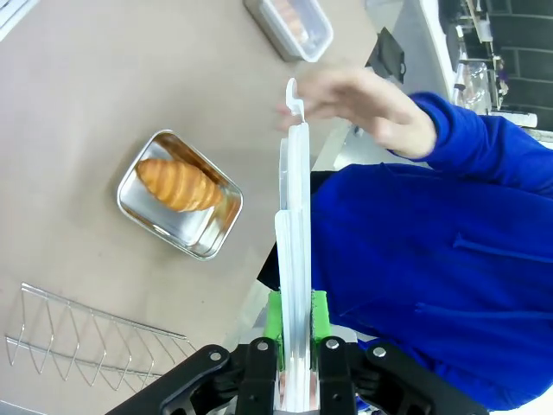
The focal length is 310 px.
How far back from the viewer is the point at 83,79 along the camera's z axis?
33.2 cm

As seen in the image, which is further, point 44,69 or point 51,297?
point 51,297

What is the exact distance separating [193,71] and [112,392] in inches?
21.42

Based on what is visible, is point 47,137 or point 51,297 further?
point 51,297

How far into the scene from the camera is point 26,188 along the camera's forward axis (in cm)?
30.3

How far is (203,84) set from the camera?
466 millimetres

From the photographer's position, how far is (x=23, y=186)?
30.0cm

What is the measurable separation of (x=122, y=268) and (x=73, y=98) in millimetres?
249

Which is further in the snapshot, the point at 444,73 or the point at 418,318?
the point at 444,73

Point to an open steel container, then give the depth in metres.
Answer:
[183, 226], 0.486 metres

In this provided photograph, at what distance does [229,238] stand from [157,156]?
0.655 ft

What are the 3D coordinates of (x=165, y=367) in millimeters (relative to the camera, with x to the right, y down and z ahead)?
(-197, 269, 487)

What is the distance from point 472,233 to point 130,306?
1.788 ft

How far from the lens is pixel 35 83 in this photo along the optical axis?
286 mm

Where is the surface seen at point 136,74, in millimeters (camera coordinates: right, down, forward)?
(-200, -199, 384)

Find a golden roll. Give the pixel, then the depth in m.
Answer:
[177, 183], 0.422 m

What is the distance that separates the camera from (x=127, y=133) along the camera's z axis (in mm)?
394

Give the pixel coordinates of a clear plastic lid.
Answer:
(294, 243)

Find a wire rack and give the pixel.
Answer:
(87, 341)

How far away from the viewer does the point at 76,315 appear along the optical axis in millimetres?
368

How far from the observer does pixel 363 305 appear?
51.9cm
